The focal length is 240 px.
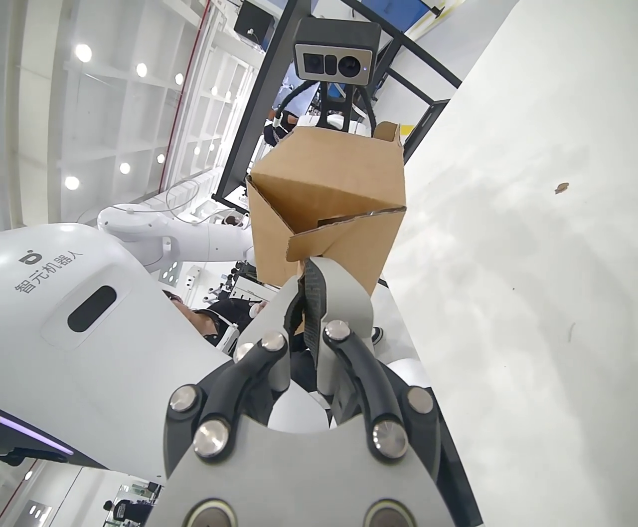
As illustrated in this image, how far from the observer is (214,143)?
5.44 meters

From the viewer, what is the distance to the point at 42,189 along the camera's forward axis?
2871mm

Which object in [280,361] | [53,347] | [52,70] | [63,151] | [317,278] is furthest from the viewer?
[63,151]

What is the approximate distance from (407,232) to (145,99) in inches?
203.28

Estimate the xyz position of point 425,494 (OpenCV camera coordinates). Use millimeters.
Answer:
(27, 49, 50)

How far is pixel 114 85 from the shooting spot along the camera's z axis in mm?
3223

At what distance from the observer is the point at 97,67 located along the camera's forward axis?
2887mm

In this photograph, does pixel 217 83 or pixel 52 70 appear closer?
pixel 52 70

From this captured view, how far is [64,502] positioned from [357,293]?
4.43 meters

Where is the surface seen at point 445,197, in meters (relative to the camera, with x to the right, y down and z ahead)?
(0.242, -0.119, 0.403)

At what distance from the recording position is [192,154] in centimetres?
502.6

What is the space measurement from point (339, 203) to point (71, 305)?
0.31 meters

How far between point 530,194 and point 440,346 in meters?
0.21

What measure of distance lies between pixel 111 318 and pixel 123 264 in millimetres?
77

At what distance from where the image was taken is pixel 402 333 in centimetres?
115.9

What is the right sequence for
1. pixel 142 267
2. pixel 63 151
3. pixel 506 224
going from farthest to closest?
pixel 63 151 > pixel 142 267 > pixel 506 224

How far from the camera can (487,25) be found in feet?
5.23

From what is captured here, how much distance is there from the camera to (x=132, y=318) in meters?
0.31

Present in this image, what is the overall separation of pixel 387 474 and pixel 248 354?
4.9cm

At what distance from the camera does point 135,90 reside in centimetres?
356.3

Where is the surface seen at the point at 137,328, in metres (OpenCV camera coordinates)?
(-0.216, 0.079, 0.315)

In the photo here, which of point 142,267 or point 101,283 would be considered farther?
point 142,267
